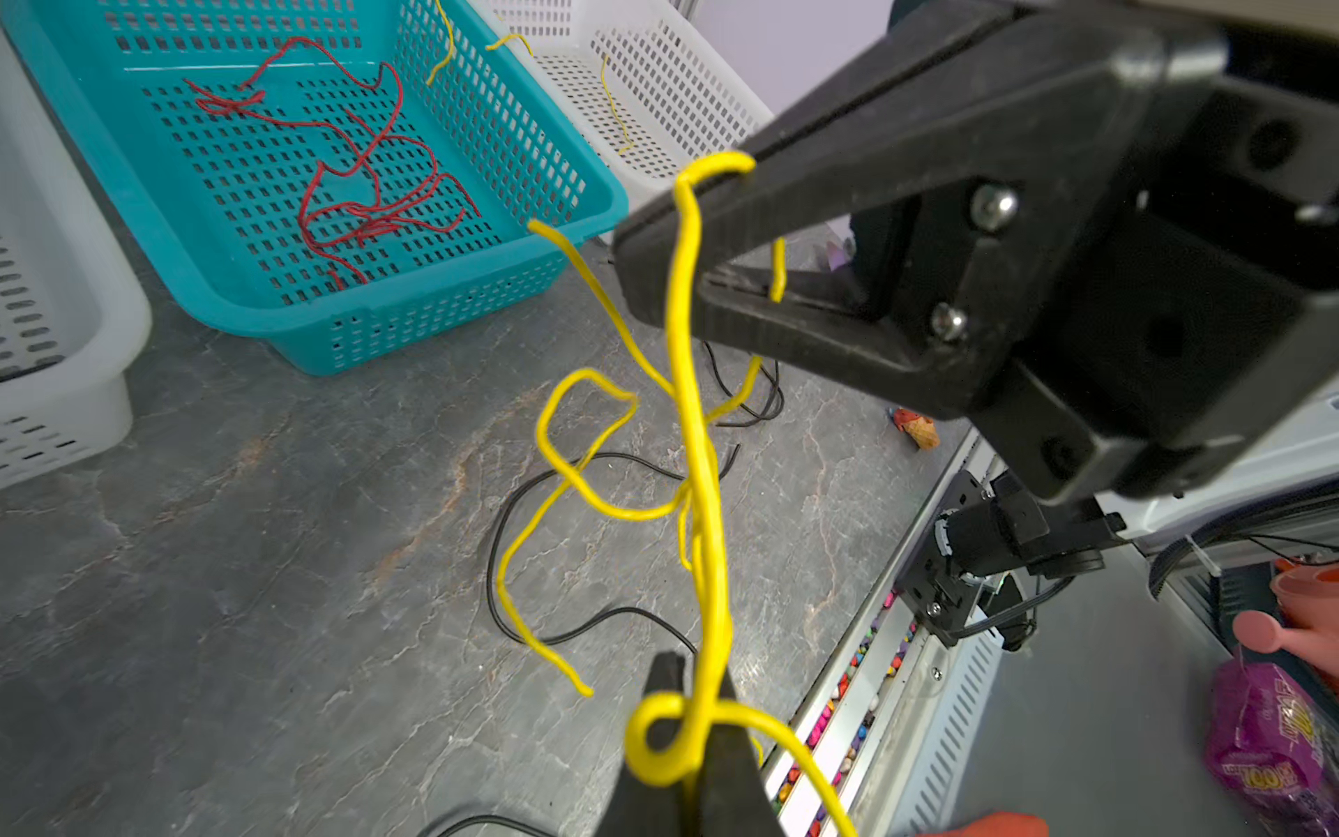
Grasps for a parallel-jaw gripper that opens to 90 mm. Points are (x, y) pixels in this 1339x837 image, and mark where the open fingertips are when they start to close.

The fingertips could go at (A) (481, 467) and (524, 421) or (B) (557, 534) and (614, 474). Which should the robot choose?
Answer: B

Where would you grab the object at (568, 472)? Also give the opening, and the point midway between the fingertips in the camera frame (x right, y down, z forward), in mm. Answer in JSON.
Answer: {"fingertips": [[556, 511], [589, 478]], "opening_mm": 34, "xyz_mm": [-74, 54, 335]}

